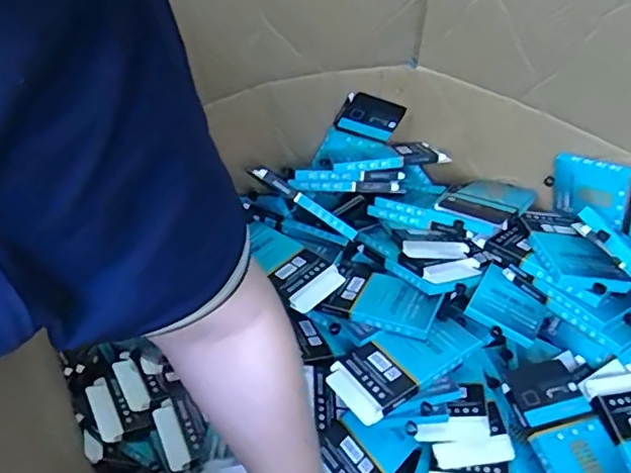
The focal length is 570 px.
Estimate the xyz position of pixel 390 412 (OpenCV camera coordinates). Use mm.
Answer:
(75, 175, 568)

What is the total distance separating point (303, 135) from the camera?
767 mm

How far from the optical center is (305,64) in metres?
0.67

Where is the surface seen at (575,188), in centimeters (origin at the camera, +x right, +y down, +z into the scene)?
(29.6, -5.5, 65.3)

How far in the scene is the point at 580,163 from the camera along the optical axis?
63.8 cm

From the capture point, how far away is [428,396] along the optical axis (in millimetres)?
569

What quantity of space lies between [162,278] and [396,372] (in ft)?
1.31

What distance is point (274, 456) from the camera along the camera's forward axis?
0.38 meters

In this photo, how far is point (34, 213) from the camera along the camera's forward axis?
18.2 centimetres

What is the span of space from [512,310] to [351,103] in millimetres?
315

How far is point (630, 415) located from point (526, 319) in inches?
5.17

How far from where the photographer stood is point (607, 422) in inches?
22.00

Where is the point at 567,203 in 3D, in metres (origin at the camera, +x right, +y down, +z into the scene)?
(0.294, -0.038, 0.668)

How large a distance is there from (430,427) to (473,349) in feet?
0.30

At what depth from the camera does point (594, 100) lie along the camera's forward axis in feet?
1.94

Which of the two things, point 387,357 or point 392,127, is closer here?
point 387,357

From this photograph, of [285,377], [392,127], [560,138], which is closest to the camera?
[285,377]

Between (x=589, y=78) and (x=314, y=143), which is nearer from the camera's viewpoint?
(x=589, y=78)

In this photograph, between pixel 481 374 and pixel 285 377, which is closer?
pixel 285 377

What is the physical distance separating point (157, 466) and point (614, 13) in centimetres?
62.0

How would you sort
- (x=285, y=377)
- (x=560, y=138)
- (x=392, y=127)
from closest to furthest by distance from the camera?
(x=285, y=377) < (x=560, y=138) < (x=392, y=127)

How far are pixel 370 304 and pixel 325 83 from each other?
284 mm

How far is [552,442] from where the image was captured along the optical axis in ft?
1.77
